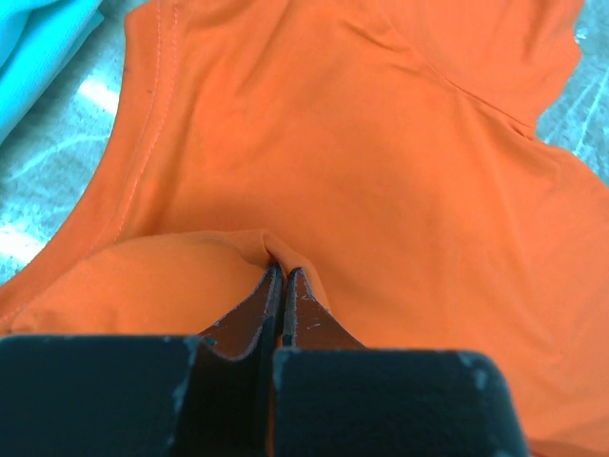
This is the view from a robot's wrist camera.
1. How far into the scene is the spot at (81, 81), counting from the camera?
7.6 inches
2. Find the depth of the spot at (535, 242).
12.3 inches
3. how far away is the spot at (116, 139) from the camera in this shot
8.0 inches
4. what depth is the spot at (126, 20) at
7.7 inches
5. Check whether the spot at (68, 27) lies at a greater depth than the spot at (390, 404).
yes
